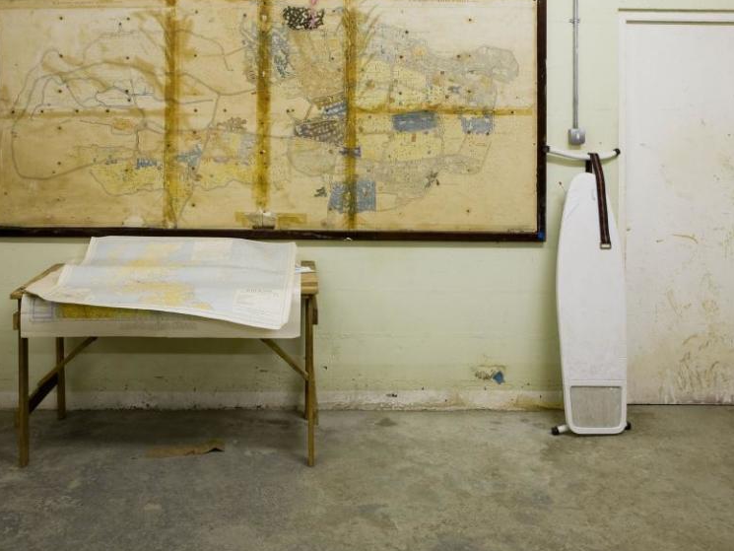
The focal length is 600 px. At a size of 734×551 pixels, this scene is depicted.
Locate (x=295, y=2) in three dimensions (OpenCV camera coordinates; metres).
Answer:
(-0.34, -1.30, 2.83)

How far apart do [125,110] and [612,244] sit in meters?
2.39

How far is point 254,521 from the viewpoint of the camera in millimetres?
1956

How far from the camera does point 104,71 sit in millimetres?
2869

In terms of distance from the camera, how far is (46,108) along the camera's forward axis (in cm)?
288

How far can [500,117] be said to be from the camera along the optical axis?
2.86m

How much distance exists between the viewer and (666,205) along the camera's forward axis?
2.95 meters

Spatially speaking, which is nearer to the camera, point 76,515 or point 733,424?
point 76,515

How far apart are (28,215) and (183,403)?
118 centimetres

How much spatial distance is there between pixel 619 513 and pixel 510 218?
55.1 inches

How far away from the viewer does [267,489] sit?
2175mm

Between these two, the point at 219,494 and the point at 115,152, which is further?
the point at 115,152

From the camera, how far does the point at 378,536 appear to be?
6.13 feet

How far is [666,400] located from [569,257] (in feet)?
3.11

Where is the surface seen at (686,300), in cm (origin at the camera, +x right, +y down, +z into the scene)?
(160, 12, 299)

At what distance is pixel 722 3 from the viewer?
2.85 meters

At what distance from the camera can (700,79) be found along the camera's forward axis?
2.89 meters

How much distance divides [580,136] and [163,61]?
203 centimetres

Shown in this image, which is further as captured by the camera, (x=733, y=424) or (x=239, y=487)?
(x=733, y=424)

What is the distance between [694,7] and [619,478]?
2.23m

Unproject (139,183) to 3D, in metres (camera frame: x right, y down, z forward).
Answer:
(-1.10, -0.44, 2.89)
